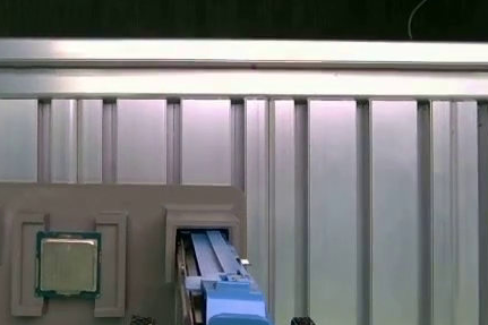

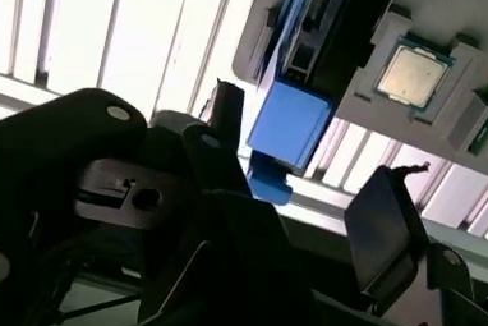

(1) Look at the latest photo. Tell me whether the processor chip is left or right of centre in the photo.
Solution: right
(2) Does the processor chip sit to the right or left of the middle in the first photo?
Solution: left
